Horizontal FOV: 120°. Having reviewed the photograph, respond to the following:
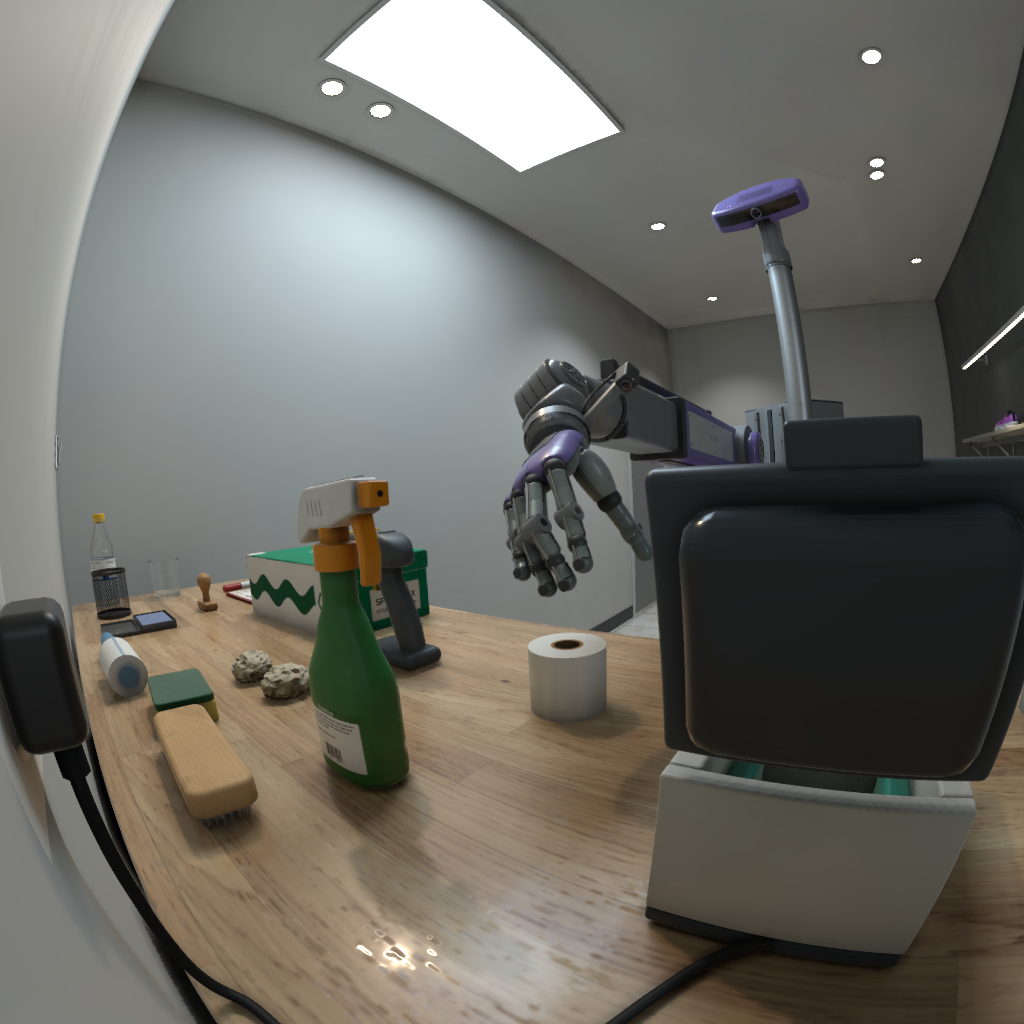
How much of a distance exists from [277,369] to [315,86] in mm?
1176

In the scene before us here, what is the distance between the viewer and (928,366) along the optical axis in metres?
3.203

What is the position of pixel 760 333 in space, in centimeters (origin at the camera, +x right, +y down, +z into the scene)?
(248.0, -178.2, 421.5)

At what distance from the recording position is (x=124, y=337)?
3.617 feet

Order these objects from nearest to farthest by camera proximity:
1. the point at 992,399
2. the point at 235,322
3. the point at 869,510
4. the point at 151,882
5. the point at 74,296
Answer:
the point at 869,510 < the point at 151,882 < the point at 74,296 < the point at 235,322 < the point at 992,399

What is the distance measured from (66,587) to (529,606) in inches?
89.48

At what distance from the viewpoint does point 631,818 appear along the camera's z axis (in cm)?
26.4

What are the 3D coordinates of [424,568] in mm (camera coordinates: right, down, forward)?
(-150, 97, 824)

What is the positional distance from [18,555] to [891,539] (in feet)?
1.092

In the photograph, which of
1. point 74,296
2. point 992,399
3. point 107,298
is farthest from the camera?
point 992,399

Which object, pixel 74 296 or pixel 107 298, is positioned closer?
pixel 74 296

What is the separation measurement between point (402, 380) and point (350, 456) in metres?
0.438

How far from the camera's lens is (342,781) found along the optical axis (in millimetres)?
316

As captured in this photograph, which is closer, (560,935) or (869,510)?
(869,510)

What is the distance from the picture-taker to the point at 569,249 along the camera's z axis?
300.0cm

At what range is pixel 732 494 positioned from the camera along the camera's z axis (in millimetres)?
129

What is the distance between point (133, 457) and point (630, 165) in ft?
8.218

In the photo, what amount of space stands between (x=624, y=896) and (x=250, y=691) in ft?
1.495

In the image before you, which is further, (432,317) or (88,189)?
(432,317)

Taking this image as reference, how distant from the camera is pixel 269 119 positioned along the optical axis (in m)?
1.372

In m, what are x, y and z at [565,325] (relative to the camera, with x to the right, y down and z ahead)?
(0.361, -1.259, 3.119)

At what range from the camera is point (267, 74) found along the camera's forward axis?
44.49 inches

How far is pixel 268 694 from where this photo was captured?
0.454 m
